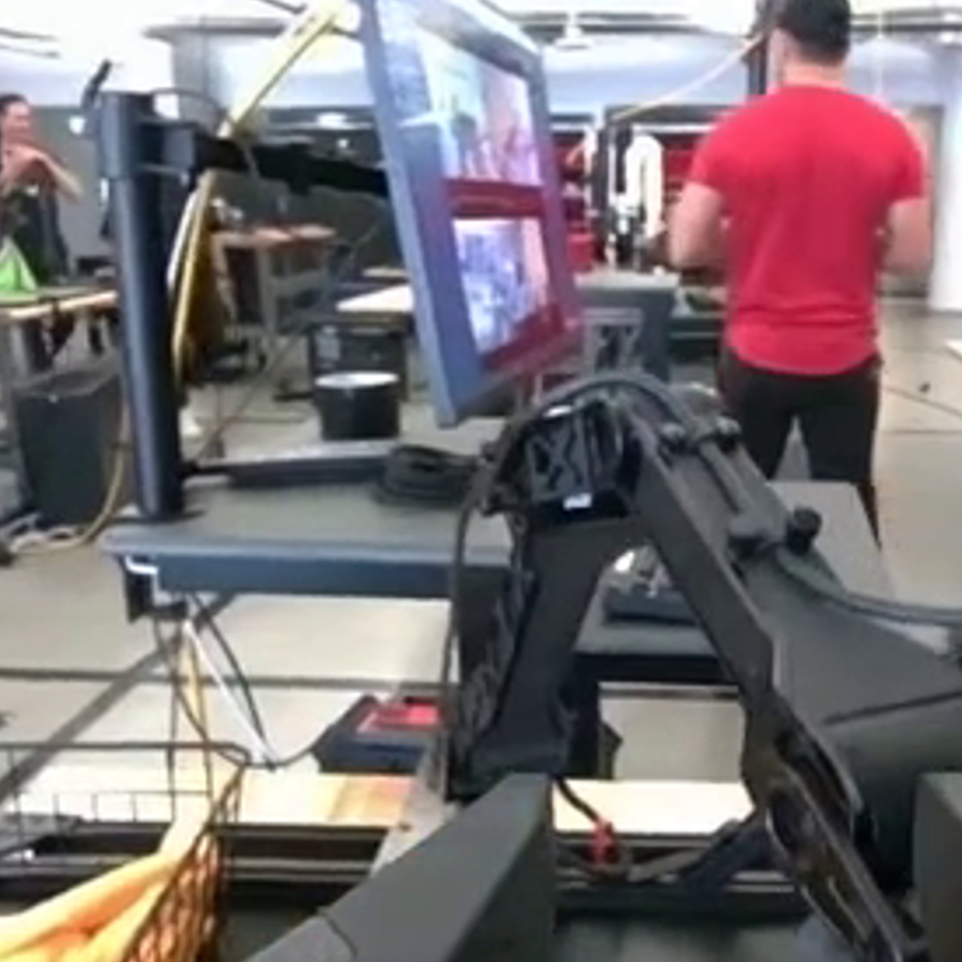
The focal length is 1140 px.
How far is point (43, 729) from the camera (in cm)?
285.2
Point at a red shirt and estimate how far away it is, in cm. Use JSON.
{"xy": [809, 159], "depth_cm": 248.8}
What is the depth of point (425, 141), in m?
1.016
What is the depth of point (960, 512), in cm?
452.0
